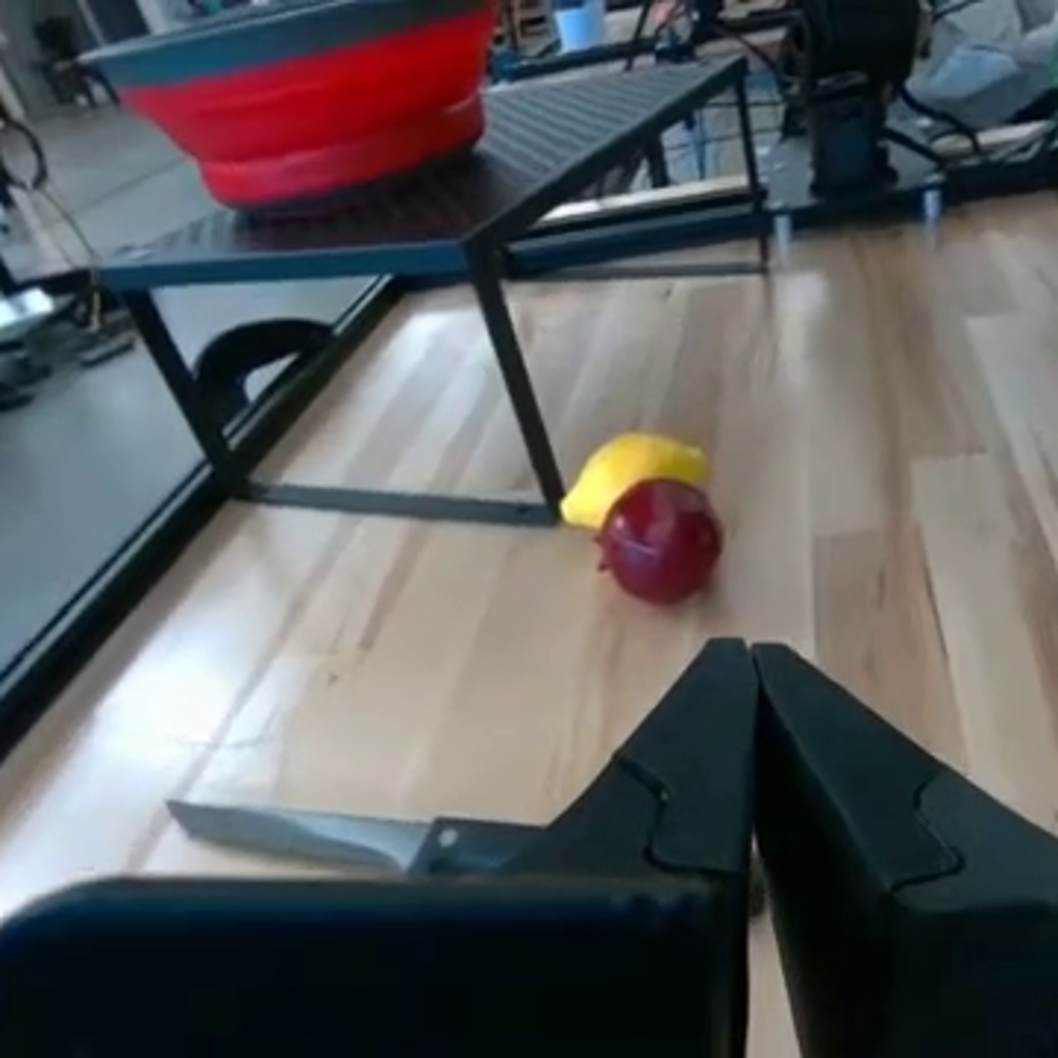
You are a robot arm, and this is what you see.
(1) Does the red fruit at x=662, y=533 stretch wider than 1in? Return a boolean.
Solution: True
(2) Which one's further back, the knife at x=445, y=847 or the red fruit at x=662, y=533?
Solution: The red fruit
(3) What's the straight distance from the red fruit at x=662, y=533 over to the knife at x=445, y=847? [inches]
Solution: Around 5.4in
